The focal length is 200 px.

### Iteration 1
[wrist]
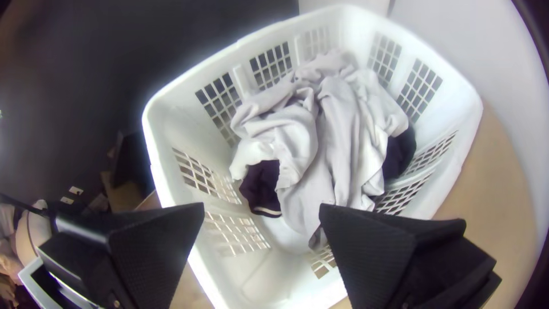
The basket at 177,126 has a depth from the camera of 14 inches.
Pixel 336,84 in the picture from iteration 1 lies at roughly 14 inches from the camera.
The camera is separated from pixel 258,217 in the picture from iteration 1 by 16 inches.

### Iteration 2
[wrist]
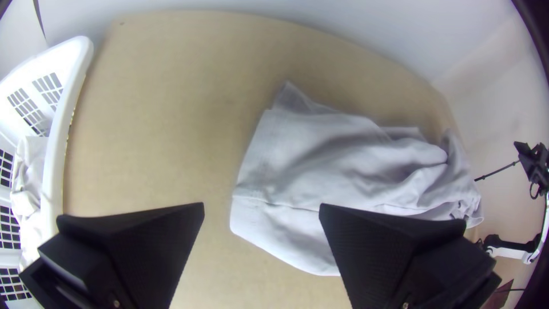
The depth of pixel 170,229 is 3 inches.
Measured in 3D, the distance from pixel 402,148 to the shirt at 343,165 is 5 inches.

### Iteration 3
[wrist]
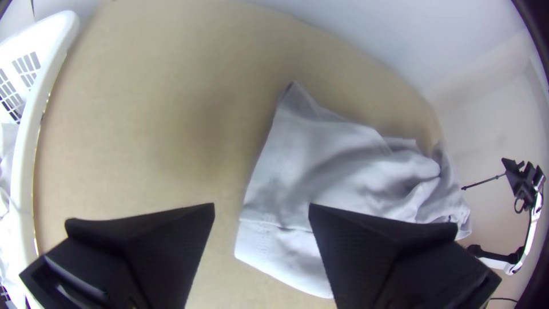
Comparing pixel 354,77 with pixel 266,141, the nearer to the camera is pixel 266,141.
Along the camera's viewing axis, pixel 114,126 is 5 inches out.

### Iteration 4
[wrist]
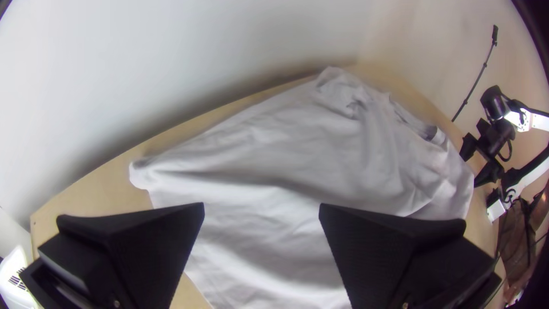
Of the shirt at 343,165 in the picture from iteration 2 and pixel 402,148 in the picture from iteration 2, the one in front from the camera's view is the shirt at 343,165 in the picture from iteration 2.
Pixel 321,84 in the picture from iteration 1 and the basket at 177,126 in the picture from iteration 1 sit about 12 inches from each other.
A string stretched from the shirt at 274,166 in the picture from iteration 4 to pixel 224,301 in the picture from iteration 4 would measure 8 inches.
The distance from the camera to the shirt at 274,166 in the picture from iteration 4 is 12 inches.
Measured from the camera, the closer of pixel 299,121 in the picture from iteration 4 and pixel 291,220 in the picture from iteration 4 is pixel 291,220 in the picture from iteration 4.
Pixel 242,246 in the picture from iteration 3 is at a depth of 5 inches.
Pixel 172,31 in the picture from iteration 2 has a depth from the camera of 8 inches.
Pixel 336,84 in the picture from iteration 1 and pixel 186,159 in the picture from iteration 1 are 12 inches apart.
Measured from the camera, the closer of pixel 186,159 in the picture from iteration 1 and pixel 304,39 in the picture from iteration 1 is pixel 186,159 in the picture from iteration 1.
